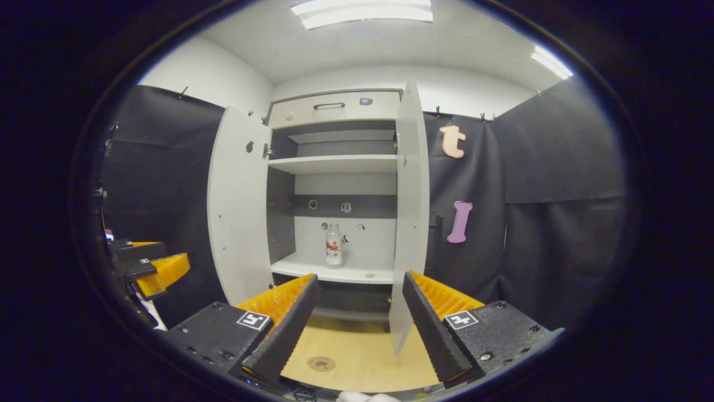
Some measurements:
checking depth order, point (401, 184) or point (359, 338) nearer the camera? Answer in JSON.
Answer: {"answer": "point (401, 184)"}
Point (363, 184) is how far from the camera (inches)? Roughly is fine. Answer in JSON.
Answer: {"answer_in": 33}
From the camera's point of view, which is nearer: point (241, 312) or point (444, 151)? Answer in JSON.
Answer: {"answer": "point (241, 312)"}
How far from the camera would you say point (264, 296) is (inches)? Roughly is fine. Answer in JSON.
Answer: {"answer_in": 4}
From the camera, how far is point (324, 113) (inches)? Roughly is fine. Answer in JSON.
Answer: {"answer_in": 21}
